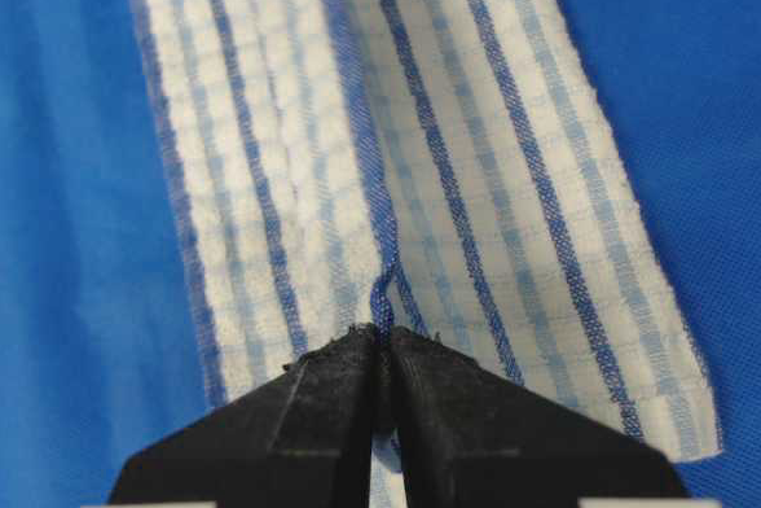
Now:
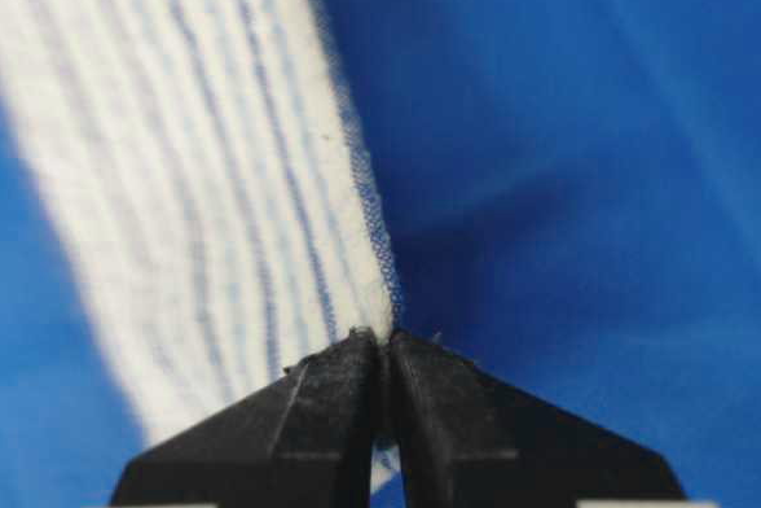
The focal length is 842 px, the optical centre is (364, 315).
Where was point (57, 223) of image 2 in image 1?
[262, 107]
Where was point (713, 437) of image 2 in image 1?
out of view
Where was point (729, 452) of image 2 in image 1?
out of view
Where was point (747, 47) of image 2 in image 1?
out of view
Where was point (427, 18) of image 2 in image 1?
out of view
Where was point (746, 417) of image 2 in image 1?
out of view
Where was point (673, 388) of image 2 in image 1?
out of view
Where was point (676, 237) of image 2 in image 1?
out of view
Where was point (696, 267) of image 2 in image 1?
out of view
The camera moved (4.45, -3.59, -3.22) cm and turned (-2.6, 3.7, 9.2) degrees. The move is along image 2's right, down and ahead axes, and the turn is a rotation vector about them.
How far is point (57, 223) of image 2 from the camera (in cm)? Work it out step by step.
In image 1: (262, 107)
Lens distortion: small
With the camera's turn undone = (262, 107) rotated by (2.6, -3.7, -9.2) degrees = (169, 87)
Shift in y = 87 - 223 = -136 px
Pixels from centre = 87 - 315 = -228 px
Depth = (focal length · move down - pixels from centre · move ahead) / shift = (842 · (-3.59) - (-228) · (-3.22)) / (-136) = (-3022.78 - 734.16) / (-136) = -3756.94 / (-136) = 27.6 cm
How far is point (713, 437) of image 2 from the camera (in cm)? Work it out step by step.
In image 1: out of view, so can't triangulate
Estimated depth ≈ 25.7 cm
